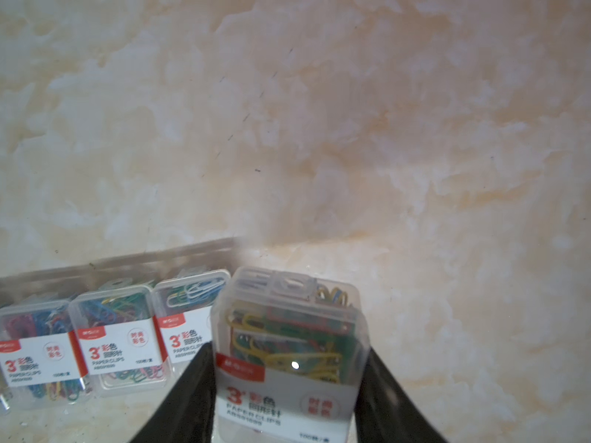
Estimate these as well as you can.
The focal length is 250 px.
From the camera's point of view, is the spot at (221, 118) or the spot at (502, 294) farther away?
=> the spot at (502, 294)
Is the spot at (41, 405) less than 40 centimetres out from the lens? True or false?
=> true
For the spot at (506, 114) and the spot at (105, 57), which is farther from the camera?
=> the spot at (506, 114)
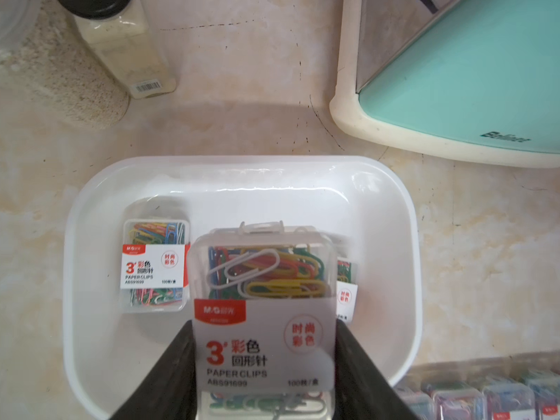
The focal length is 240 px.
From the camera's point of view, is the spot at (23, 367) or the spot at (80, 288) farther away?
=> the spot at (23, 367)
Is the spot at (65, 78) less than 7 centimetres out from the lens? True or false?
=> false
For the spot at (240, 218) and the spot at (513, 39), which is farther from the camera?
=> the spot at (240, 218)
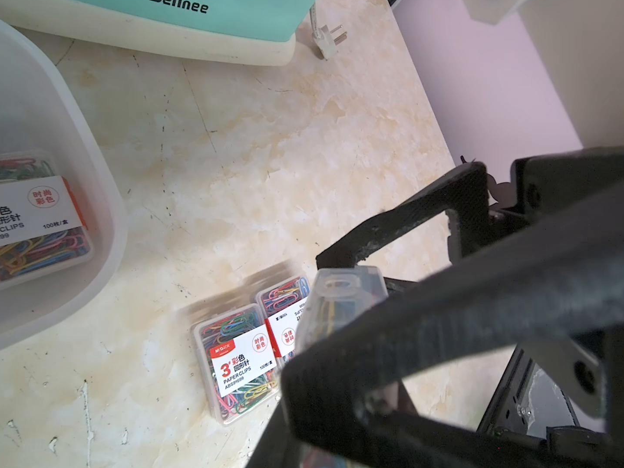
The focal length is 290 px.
From the camera's point of view, is the spot at (213, 49) or the spot at (26, 83) farther away?
=> the spot at (213, 49)
Is the spot at (313, 228) less than 20 centimetres out from the lens? True or false?
=> false
For the spot at (203, 454) and the spot at (589, 11), which is farther from the camera?
=> the spot at (203, 454)
